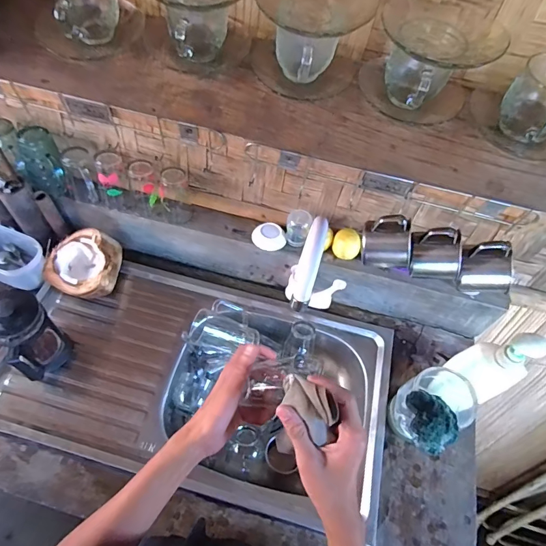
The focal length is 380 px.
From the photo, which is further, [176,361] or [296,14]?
[176,361]

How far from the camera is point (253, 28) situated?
22.37 inches

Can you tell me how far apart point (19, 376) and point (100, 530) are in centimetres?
44.8

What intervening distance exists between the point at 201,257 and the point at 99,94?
436 mm

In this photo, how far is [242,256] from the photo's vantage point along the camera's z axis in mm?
804

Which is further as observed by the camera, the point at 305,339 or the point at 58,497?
the point at 305,339

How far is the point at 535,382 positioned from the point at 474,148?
74.6cm

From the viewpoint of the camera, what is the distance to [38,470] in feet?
2.017

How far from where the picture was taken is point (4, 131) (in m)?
0.730

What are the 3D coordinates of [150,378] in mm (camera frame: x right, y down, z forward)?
(-244, 210, 730)

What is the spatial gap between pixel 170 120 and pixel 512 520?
61.20 inches

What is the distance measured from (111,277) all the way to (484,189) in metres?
0.665

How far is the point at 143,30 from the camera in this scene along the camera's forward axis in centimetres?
52.2

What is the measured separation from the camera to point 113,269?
0.775 metres

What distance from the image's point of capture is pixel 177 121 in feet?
1.563

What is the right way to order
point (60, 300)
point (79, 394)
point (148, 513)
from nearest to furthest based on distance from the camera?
point (148, 513)
point (79, 394)
point (60, 300)

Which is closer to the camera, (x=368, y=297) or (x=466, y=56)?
(x=466, y=56)

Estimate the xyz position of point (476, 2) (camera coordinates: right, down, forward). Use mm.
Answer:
(247, -330, 501)

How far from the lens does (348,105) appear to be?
0.511 meters

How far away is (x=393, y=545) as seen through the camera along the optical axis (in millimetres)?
613

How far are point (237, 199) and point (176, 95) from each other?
320mm

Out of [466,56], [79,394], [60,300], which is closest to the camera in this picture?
[466,56]

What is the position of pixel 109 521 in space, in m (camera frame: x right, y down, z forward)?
(-0.176, 0.266, 0.384)
